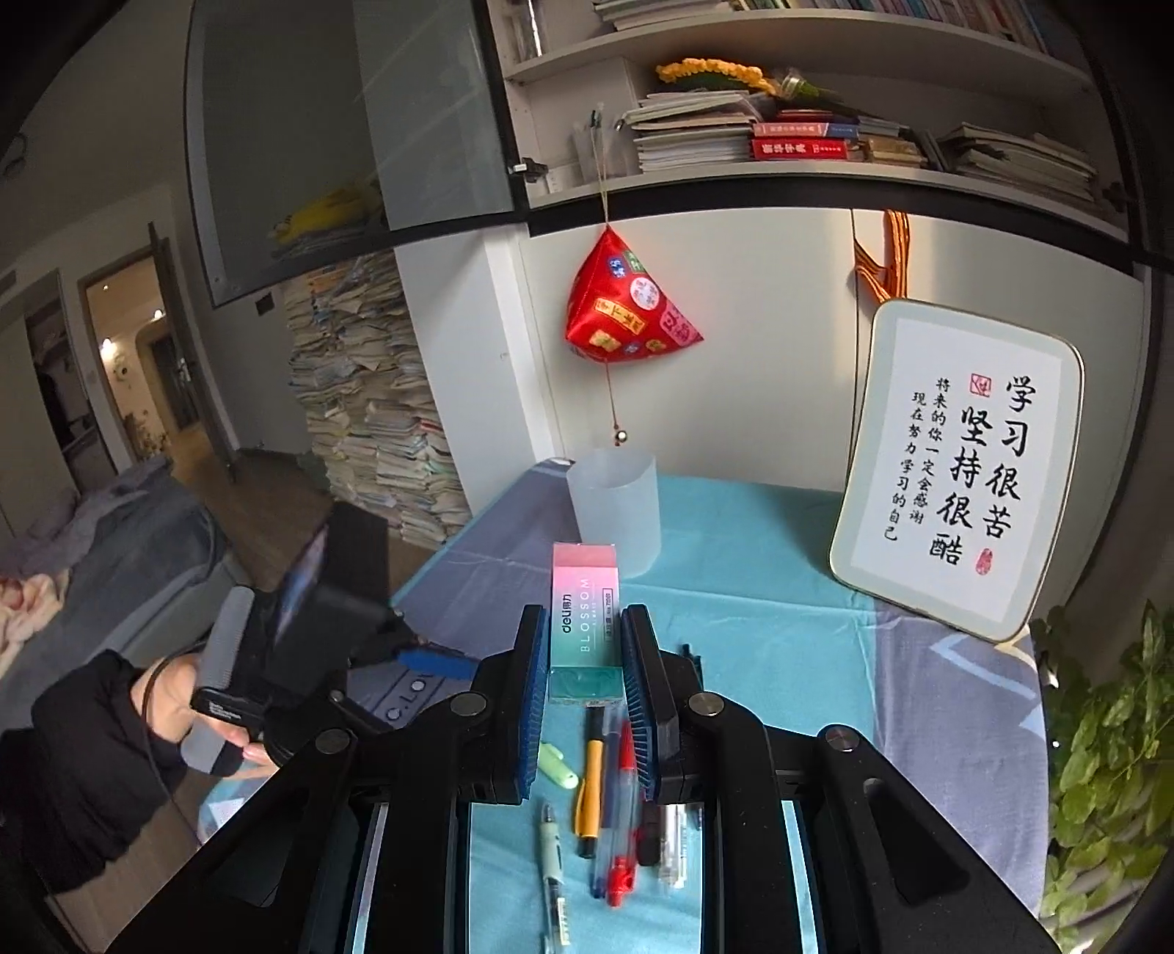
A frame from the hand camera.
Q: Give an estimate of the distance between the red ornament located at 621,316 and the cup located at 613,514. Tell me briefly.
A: I get 30.2 cm.
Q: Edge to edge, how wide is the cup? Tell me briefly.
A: Looks like 6.9 cm.
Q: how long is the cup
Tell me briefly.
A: 11.4 cm or so.
